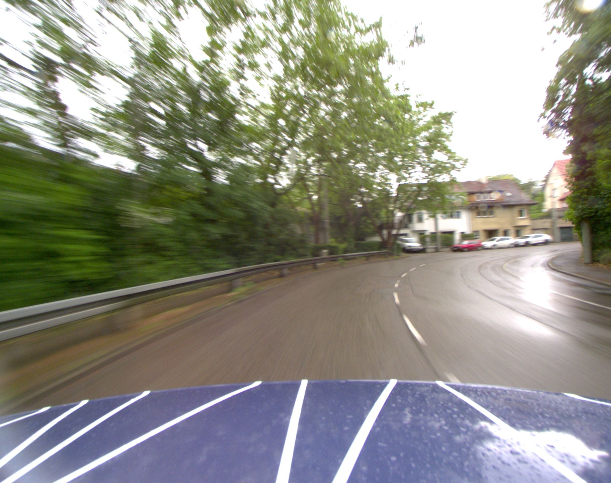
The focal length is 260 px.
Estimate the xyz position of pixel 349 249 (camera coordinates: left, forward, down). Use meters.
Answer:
(-4.44, 26.79, 0.81)

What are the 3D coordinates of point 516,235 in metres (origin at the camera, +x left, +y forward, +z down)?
(-30.02, 37.54, -0.87)

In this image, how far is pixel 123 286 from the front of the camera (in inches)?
272

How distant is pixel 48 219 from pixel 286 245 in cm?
1369

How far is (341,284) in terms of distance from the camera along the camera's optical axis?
11.5 metres

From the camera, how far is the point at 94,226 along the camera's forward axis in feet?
20.8

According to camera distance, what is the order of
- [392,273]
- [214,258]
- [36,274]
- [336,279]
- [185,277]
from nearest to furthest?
[36,274], [185,277], [214,258], [336,279], [392,273]

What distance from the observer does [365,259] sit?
26.3m

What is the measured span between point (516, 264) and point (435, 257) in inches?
713

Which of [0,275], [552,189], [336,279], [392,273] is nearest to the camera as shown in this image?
[0,275]

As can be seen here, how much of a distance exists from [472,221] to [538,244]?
791 cm

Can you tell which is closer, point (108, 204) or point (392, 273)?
point (108, 204)

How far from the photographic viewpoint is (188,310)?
6647 millimetres

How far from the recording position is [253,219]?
12.6 m

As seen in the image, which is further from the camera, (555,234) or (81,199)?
(555,234)

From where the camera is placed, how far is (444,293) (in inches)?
369

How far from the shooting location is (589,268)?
497 inches

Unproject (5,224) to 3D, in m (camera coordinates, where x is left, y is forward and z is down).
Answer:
(5.18, 4.55, -0.29)

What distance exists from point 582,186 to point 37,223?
66.6 feet

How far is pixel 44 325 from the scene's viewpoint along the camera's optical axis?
318 centimetres

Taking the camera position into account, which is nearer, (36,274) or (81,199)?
(36,274)

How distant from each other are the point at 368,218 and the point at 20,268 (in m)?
37.2

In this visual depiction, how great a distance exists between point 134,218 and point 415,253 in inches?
1331
